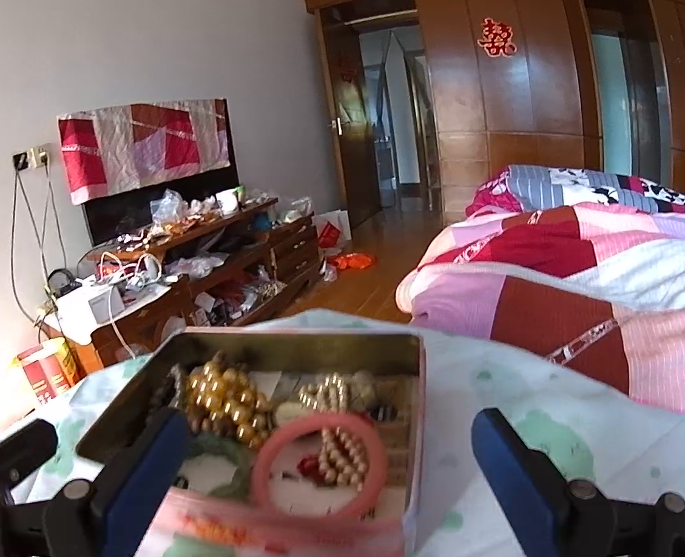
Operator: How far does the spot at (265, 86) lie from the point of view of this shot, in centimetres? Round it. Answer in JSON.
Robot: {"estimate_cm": 229}
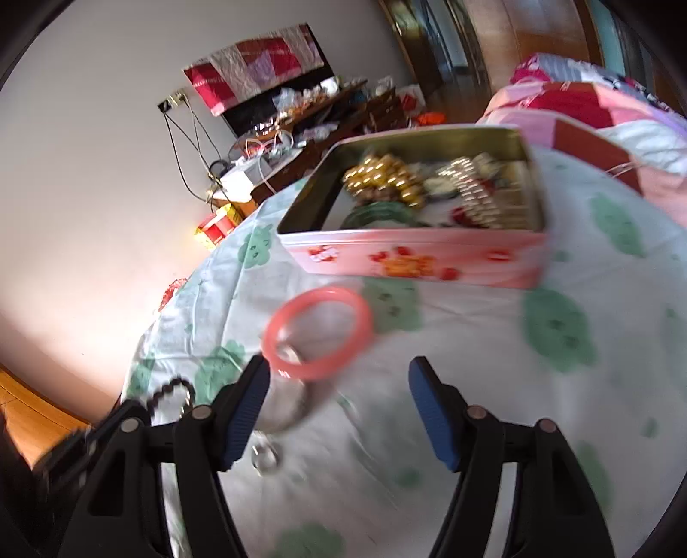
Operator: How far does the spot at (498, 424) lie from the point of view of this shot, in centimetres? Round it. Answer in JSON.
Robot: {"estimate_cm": 6}
